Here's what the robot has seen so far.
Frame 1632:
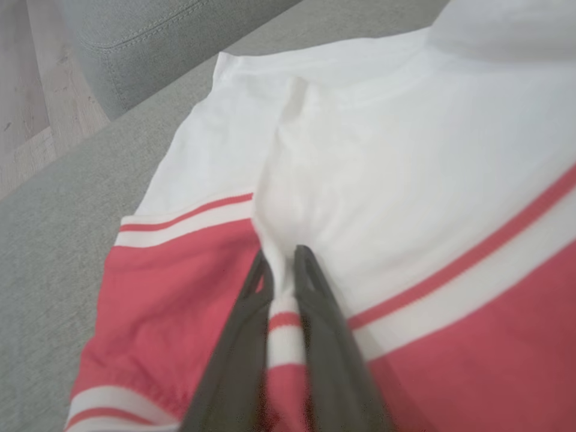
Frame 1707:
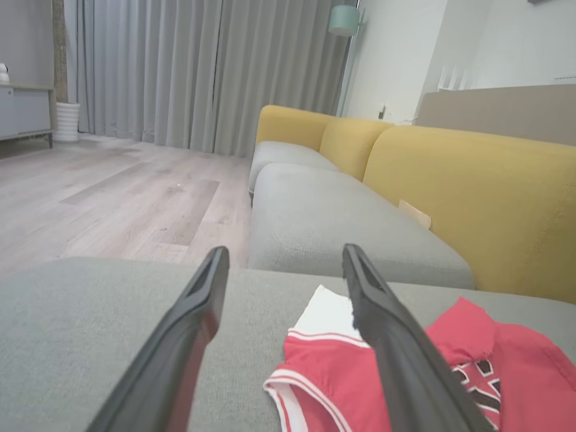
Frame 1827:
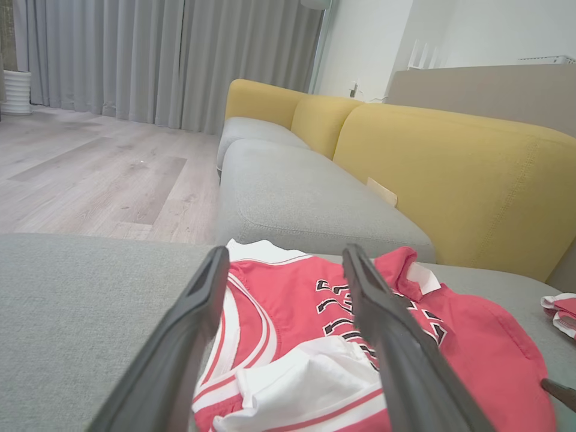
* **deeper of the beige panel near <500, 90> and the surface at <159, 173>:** The surface at <159, 173>
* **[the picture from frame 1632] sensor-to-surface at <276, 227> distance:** 0.108 m
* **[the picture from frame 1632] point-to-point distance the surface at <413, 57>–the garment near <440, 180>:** 0.070 m
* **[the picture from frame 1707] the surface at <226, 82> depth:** 3.421 m
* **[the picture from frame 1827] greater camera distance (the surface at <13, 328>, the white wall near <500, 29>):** The white wall near <500, 29>
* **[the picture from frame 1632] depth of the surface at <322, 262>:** 0.099 m
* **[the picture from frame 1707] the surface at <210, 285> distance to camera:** 0.082 m
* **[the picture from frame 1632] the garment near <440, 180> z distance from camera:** 0.102 m
